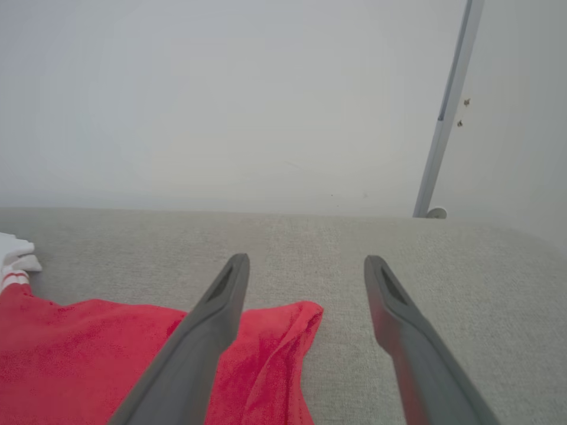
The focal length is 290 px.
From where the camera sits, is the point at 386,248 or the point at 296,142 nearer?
the point at 386,248

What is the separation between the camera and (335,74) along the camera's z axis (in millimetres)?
456

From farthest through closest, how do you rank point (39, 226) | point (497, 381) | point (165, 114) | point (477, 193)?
point (477, 193)
point (165, 114)
point (39, 226)
point (497, 381)

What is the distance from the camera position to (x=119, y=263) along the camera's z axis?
317 mm

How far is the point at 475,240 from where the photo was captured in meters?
0.351

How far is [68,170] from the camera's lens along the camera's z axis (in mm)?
557

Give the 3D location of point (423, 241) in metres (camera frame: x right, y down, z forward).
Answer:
(0.170, 0.036, 0.345)

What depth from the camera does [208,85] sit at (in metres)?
0.473

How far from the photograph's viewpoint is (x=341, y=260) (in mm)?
312

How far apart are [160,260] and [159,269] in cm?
1.6

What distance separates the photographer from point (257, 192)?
56.4cm

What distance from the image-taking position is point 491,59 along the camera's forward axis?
1.621 ft

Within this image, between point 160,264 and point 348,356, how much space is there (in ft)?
0.679

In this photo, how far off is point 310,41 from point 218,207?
33.4 centimetres

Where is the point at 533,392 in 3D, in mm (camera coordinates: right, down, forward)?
(179, 129, 192)

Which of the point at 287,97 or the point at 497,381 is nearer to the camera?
the point at 497,381

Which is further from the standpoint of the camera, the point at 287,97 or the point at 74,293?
the point at 287,97

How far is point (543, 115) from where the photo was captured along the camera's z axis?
1.761ft

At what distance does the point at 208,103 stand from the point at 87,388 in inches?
16.32

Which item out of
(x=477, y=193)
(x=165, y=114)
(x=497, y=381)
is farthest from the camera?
(x=477, y=193)

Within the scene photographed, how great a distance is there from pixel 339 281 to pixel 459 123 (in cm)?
46.9

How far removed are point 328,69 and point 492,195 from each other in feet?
1.571

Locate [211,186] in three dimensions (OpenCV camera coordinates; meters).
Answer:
(-0.136, -0.048, 0.562)
